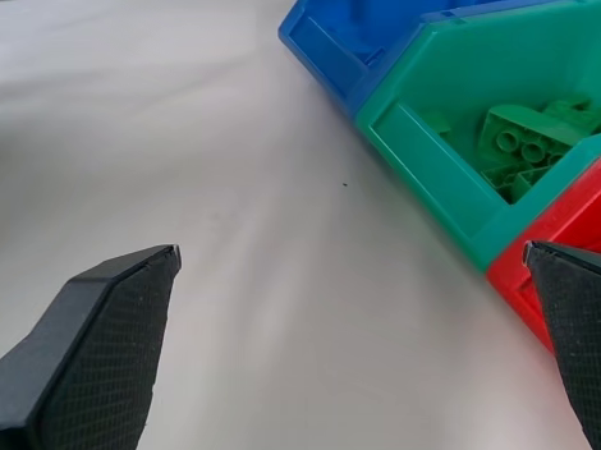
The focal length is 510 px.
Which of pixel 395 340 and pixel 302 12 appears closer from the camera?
pixel 395 340

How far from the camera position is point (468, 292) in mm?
232

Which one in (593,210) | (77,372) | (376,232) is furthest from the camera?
(376,232)

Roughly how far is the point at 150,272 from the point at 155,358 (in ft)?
0.05

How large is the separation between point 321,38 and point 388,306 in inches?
7.14

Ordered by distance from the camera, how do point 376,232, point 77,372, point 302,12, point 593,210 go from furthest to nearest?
point 302,12
point 376,232
point 593,210
point 77,372

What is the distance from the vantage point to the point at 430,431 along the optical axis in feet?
0.62

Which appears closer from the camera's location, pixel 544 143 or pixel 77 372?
pixel 77 372

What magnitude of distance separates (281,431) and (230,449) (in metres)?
0.02

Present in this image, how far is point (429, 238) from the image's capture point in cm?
25.6

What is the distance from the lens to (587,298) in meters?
0.08

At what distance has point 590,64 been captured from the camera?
0.31 m

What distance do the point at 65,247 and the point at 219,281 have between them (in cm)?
8.4

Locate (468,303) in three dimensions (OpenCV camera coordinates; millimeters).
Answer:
(77, 36, 227)

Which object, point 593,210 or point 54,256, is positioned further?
point 54,256

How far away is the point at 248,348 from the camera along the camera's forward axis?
0.717 feet

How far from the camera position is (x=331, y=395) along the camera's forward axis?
0.661 feet

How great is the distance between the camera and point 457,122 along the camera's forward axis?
0.29 meters

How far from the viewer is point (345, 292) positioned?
0.24 metres

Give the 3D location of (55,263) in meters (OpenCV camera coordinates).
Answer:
(-0.120, 0.019, 0.254)

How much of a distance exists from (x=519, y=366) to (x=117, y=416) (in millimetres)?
180

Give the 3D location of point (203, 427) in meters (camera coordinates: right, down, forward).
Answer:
(-0.037, 0.077, 0.194)

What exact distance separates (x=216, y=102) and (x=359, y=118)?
128mm
